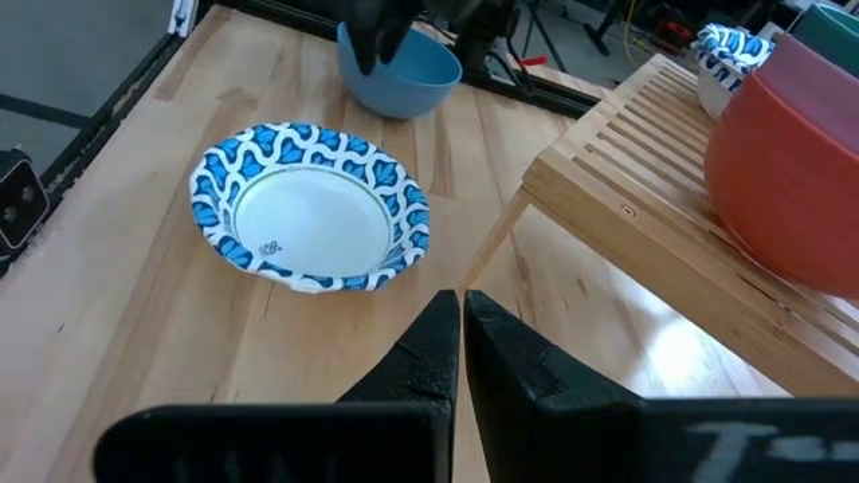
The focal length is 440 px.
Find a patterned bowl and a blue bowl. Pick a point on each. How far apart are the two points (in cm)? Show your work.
Patterned bowl: pixel (312, 209), depth ≈ 37.0 cm
Blue bowl: pixel (407, 86), depth ≈ 46.6 cm
Gap across the image ≈ 15.8 cm
Depth gap = 46.6 − 37.0 = 9.6 cm
Total distance = √(gap across the image² + depth gap²) = √(15.8² + 9.6²) = 18.5 cm
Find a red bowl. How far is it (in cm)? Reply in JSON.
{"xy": [780, 172], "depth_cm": 19.2}
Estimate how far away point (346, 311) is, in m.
0.322
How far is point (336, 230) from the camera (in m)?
0.365
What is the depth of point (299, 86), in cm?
50.7
